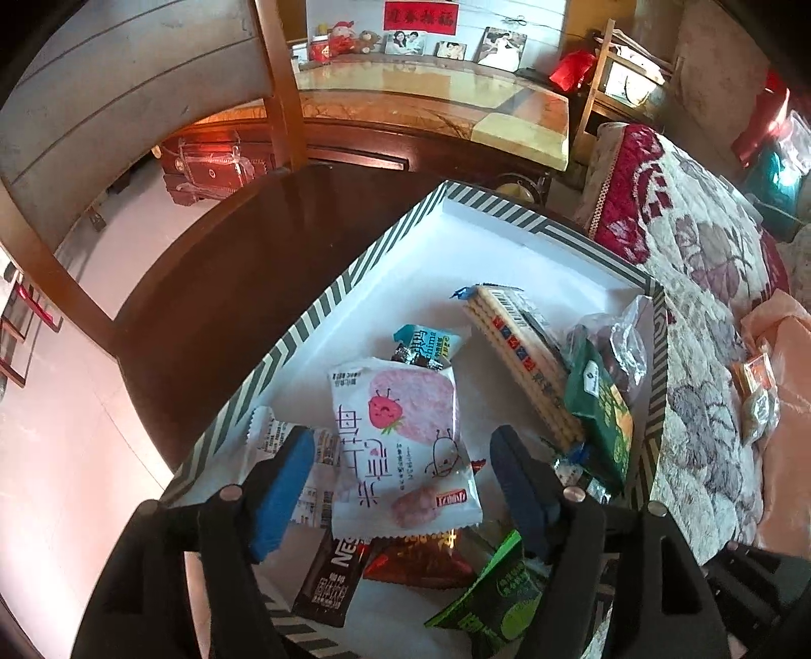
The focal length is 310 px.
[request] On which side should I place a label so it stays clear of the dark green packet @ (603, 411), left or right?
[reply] left
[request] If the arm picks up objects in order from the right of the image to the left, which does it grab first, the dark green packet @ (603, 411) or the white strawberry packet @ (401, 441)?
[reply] the dark green packet
